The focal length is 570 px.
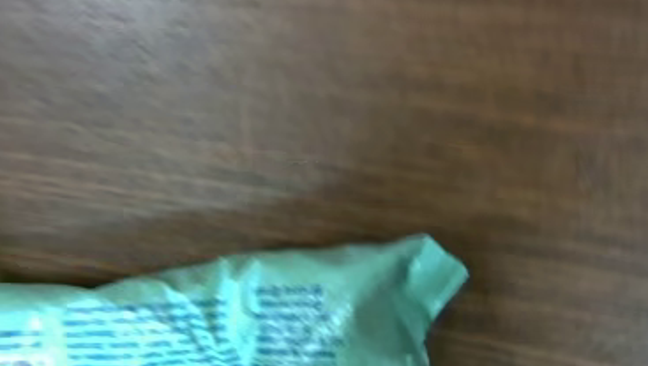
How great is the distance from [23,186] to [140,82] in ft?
0.144

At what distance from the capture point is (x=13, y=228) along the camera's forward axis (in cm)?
14.6

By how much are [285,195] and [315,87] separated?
2.4 cm

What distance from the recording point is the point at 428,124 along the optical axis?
11.0cm

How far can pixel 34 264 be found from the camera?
14.8 centimetres

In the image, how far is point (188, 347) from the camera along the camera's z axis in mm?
117

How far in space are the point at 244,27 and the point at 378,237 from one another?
50mm

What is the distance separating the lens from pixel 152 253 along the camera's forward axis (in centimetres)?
13.6

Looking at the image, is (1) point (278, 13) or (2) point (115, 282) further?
(2) point (115, 282)

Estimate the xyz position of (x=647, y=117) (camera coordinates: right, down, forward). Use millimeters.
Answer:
(56, -11, 99)

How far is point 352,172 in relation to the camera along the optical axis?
11.7 cm

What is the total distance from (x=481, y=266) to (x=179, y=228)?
0.068 meters

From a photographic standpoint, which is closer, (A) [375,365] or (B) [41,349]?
(A) [375,365]

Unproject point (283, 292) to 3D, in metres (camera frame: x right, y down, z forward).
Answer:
(-0.008, 0.021, 0.109)

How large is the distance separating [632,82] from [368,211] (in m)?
0.054

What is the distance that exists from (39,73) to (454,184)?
93 mm

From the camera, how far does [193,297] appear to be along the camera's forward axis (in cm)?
11.8

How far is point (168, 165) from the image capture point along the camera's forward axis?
0.128 metres

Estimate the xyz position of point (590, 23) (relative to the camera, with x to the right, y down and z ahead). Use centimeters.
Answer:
(4.5, -2.7, 9.7)

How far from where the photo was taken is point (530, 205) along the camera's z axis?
0.109 meters

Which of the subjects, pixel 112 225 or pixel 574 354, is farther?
pixel 112 225
